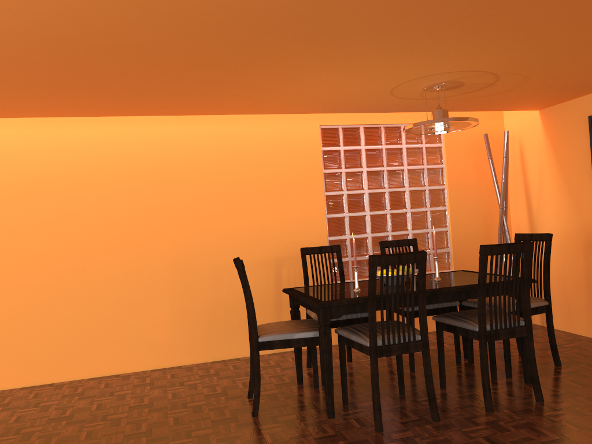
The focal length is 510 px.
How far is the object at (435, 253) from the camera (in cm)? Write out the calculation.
Endpoints: (433, 226), (437, 281)
Real span ≈ 32.2 cm
Apparent span = sqrt((437 - 433)^2 + (281 - 226)^2) = 55 px
Distance = focal length * real span / apparent span = 510 * 32.2 / 55 = 298.6 cm
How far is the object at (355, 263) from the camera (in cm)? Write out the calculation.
Endpoints: (353, 233), (355, 292)
Real span ≈ 32.3 cm
Apparent span = sqrt((355 - 353)^2 + (292 - 233)^2) = 59 px
Distance = focal length * real span / apparent span = 510 * 32.3 / 59 = 279.2 cm
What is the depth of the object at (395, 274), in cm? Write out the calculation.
Endpoints: (376, 274), (417, 275)
Real span ≈ 23.9 cm
Apparent span = sqrt((417 - 376)^2 + (275 - 274)^2) = 41 px
Distance = focal length * real span / apparent span = 510 * 23.9 / 41 = 297.3 cm
